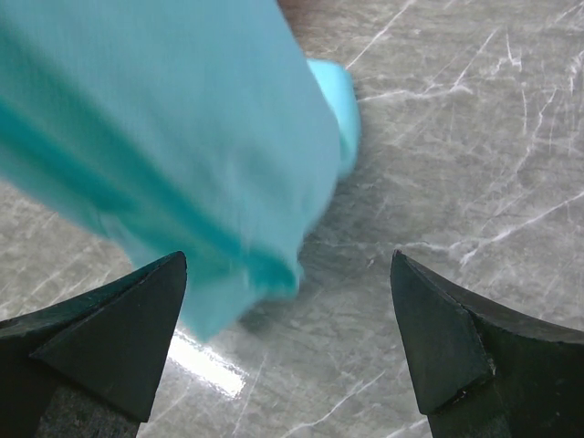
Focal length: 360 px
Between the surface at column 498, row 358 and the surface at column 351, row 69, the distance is 426 mm.
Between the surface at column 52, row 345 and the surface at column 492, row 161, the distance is 399 mm.
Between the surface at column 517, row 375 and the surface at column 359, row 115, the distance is 372 mm.
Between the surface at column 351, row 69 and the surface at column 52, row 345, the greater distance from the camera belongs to the surface at column 351, row 69.
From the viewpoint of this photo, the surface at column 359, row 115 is 405 mm away.
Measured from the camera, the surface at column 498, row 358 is 68 mm away.
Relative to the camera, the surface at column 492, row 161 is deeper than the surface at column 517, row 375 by 309 mm.
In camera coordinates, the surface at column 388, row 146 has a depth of 396 mm.
